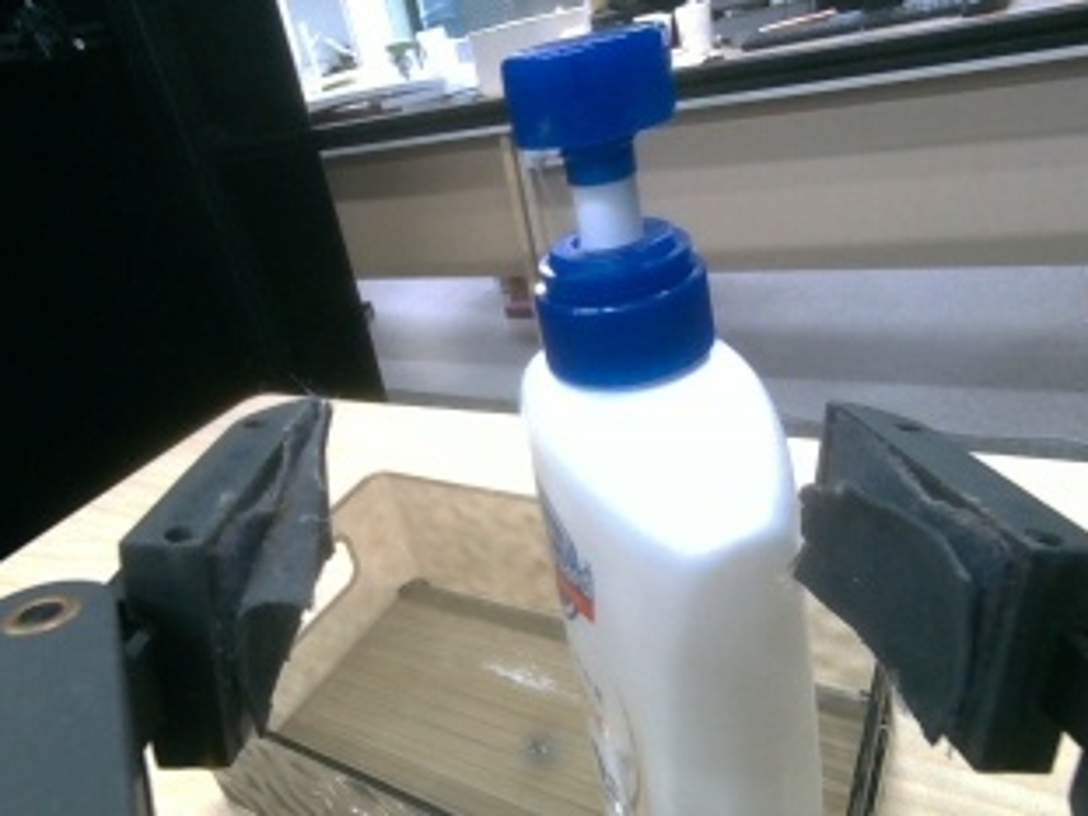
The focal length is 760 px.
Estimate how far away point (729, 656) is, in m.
0.143
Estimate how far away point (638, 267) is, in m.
0.146
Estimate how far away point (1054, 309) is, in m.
1.876
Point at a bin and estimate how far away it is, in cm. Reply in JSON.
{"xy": [414, 516], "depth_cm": 41.7}
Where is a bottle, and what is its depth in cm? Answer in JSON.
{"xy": [669, 555], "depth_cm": 13.5}
